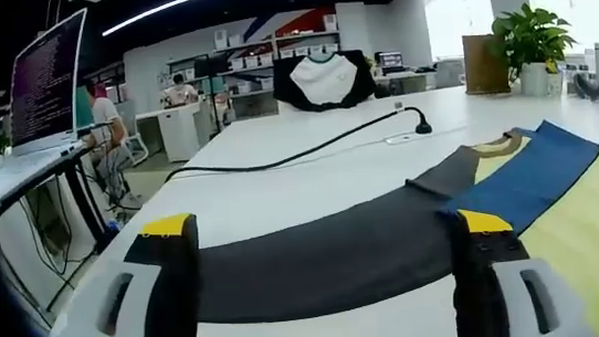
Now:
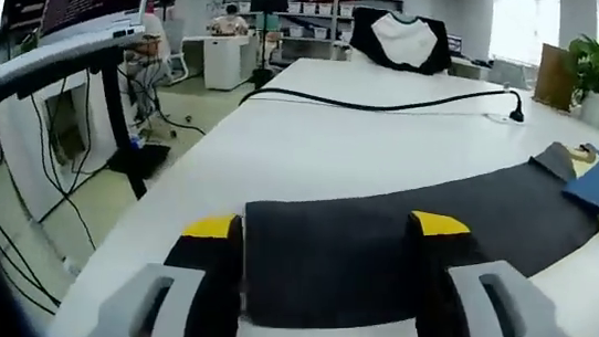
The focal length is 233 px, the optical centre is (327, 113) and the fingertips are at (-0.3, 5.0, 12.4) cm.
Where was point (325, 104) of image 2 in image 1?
[228, 173]
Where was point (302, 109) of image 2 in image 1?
[213, 181]
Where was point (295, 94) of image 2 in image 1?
[204, 169]
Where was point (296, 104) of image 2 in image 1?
[207, 178]
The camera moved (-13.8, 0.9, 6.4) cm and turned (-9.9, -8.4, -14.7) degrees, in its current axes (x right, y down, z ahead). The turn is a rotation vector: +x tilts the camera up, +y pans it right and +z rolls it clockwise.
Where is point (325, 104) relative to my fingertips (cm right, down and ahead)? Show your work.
Match in image 1: (228, 173)
Lens distortion: too large to triangulate
Depth ≈ 36.4 cm
Right of the camera = (x − centre x) × depth / focal length = (325 − 327) × 36.4 / 233 = -0.3 cm
Down from the camera = (y − centre y) × depth / focal length = (104 − 113) × 36.4 / 233 = -1.4 cm
From the fingertips = (right, down, depth) − fingertips = (-0.3, -1.4, 36.4) − (-0.3, 5.0, 12.4) = (0.0, -6.4, 24.0) cm
Would closing now pinch that exact spot? no
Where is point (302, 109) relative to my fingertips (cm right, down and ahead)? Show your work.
Match in image 1: (213, 181)
Lens distortion: too large to triangulate
Depth ≈ 33.3 cm
Right of the camera ≈ -3.7 cm
Down from the camera ≈ -0.4 cm
From the fingertips = (right, down, depth) − fingertips = (-3.7, -0.4, 33.3) − (-0.3, 5.0, 12.4) = (-3.4, -5.4, 20.9) cm
Would closing now pinch that exact spot? no
